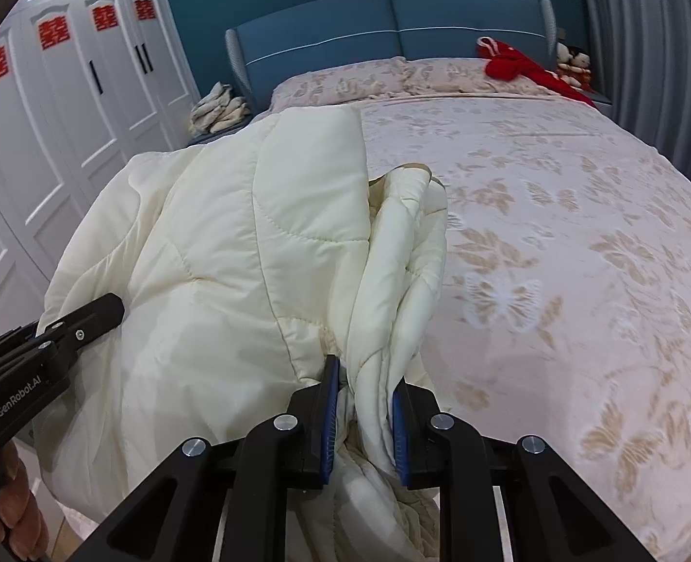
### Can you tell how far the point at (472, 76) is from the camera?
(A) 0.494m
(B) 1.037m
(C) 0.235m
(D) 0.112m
(B) 1.037m

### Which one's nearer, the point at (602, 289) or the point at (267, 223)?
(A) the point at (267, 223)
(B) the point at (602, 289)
(A) the point at (267, 223)

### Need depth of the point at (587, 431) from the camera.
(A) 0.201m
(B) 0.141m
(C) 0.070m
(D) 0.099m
(A) 0.201m

